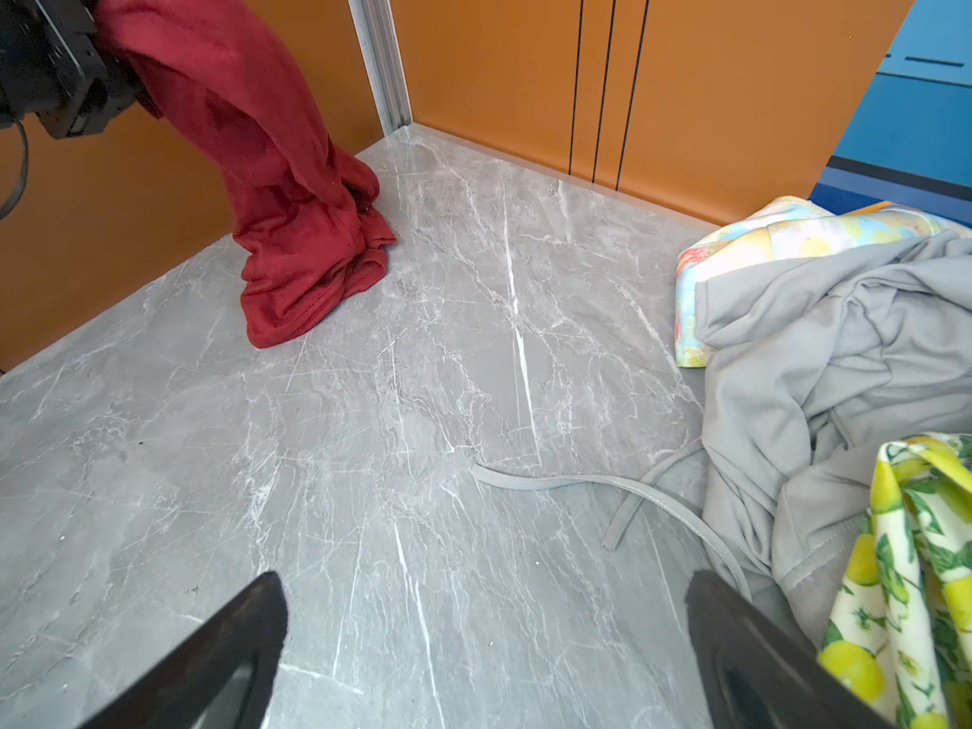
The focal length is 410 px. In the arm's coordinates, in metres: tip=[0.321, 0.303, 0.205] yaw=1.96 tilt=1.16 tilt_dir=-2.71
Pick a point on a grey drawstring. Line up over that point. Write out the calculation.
Grey drawstring: pixel (579, 479)
Going straight down, the gripper lands at: (514, 668)
Error right in the image ≈ 0.053 m
Error up in the image ≈ 0.104 m
Image right, in the arm's axes = (cos(yaw), sin(yaw)) = (cos(1.96), sin(1.96)) = (-0.379, 0.925)
Image up, in the arm's axes = (-sin(yaw), cos(yaw)) = (-0.925, -0.379)
Move = error right × image right + error up × image up = 0.053 × (-0.379, 0.925) + 0.104 × (-0.925, -0.379) = (-0.116, 0.010) m
Goal = tip + move = (0.321, 0.303) + (-0.116, 0.010) = (0.205, 0.313) m
Length of the move = √((-0.116)² + 0.010²) = 0.116 m
Lined up to begin with (within 0.02 m)? 0.116 ≥ 0.02, so no
